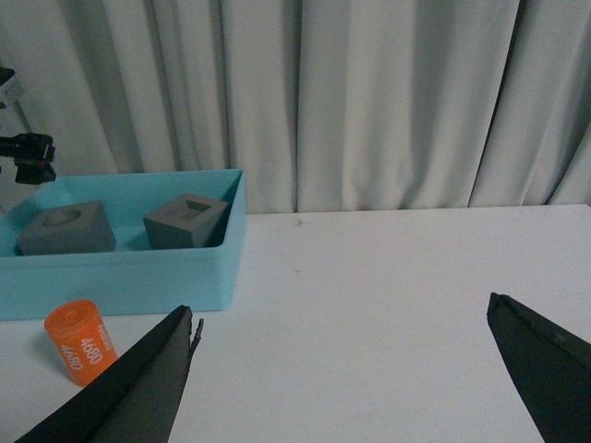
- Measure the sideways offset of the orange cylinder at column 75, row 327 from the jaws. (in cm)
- Approximately 21.9 centimetres to the left.
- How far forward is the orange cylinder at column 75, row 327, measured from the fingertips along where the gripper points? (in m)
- Approx. 0.175 metres.
